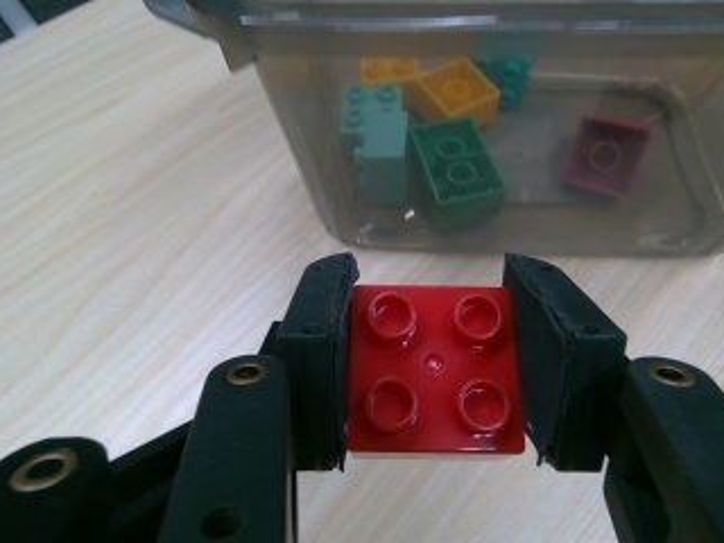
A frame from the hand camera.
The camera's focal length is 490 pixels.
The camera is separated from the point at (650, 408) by 62 millimetres.
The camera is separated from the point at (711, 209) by 181 millimetres.
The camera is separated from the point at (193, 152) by 279 millimetres.
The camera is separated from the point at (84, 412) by 207 millimetres.
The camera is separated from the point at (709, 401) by 62 millimetres.
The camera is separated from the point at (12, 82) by 326 millimetres.
